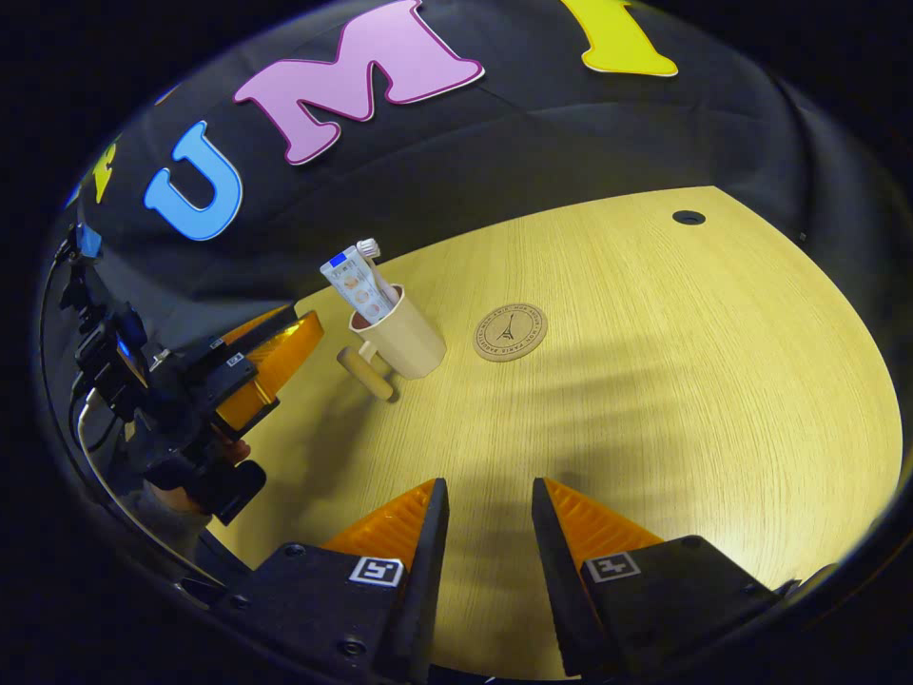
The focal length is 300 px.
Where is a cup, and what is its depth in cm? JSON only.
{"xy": [405, 338], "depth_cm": 34.6}
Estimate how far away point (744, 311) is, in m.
0.236
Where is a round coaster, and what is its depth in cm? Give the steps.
Location: (510, 333)
Edge pixels: (476, 349), (544, 315)
Apparent size = √((544 - 476)² + (349 - 315)²) = 76 px
Real size ≈ 9.4 cm
Distance from the camera = focal length × real size / apparent size = 300 × 9.4 / 76 = 37.1 cm
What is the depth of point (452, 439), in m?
0.296
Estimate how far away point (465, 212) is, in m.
0.538
